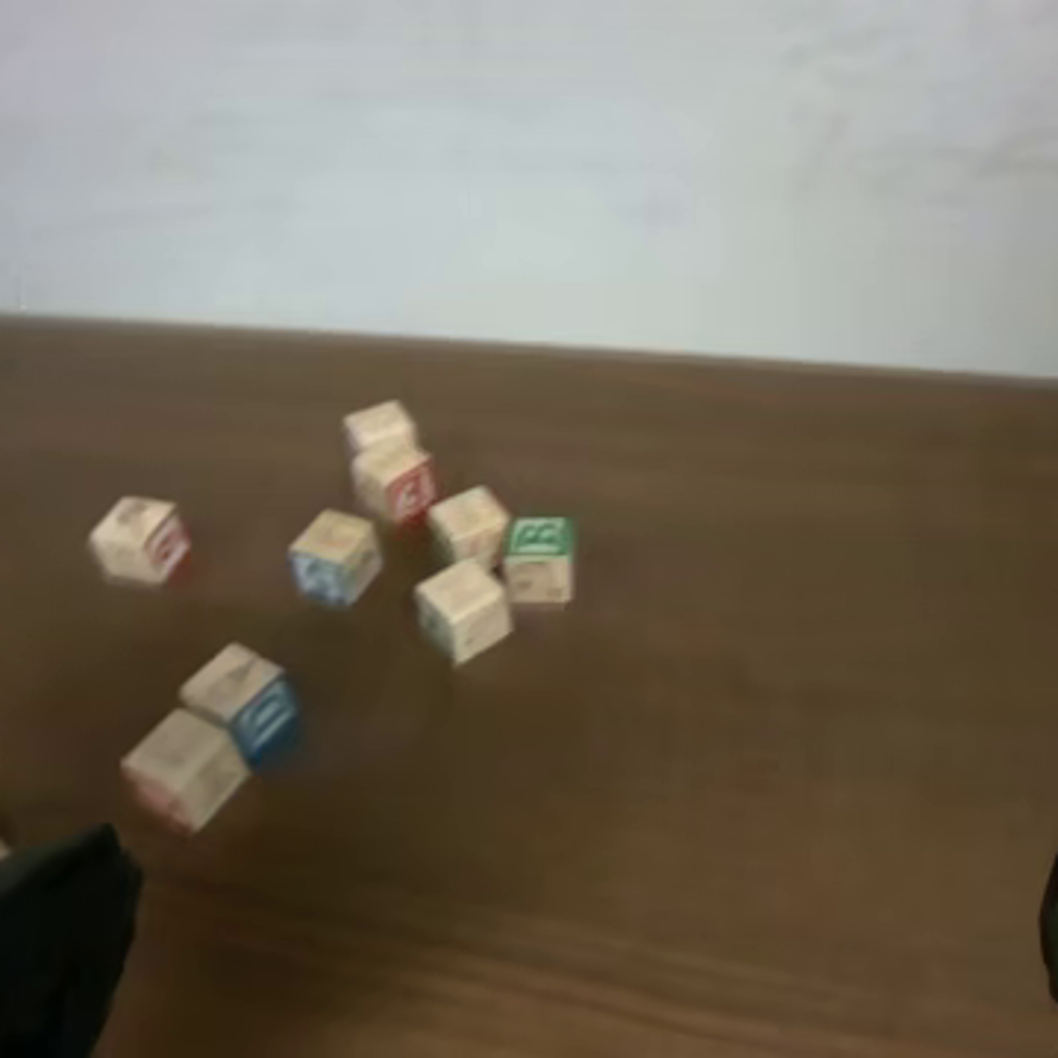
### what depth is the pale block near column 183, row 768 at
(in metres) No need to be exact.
The depth is 0.36 metres.

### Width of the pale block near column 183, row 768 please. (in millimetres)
That'd be about 44 millimetres.

